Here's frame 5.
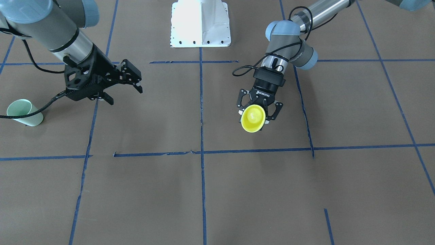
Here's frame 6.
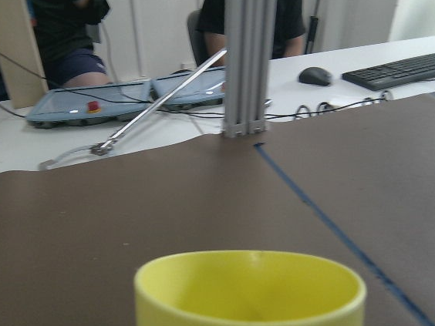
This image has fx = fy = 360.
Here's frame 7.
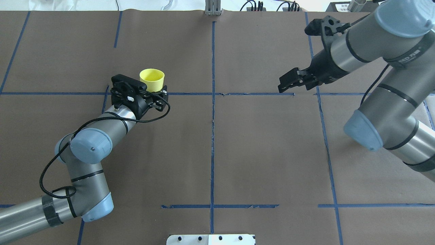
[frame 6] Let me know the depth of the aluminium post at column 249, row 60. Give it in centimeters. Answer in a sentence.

Its depth is about 51.9 cm.

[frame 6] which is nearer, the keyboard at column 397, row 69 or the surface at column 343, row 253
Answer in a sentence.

The surface at column 343, row 253 is in front.

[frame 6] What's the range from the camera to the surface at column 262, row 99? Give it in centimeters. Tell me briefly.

55.8 cm, roughly.

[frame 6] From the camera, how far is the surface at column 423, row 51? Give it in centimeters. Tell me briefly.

Maybe 130.3 cm.

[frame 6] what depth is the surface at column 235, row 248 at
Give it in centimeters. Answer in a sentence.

I'd say 37.0 cm.

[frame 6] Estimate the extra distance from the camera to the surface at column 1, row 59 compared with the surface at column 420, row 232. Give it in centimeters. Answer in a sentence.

It's 65.3 cm deeper.

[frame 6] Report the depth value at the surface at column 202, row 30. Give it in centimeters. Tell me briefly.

152.2 cm or so.

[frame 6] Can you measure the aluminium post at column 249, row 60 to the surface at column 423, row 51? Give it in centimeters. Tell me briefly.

~107.5 cm

